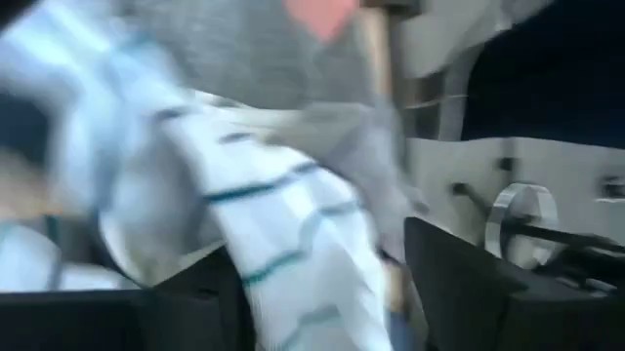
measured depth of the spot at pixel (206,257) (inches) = 2.9
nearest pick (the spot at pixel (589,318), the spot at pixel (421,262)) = spot at pixel (589,318)
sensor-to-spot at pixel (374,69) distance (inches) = 8.9
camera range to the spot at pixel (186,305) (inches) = 1.9
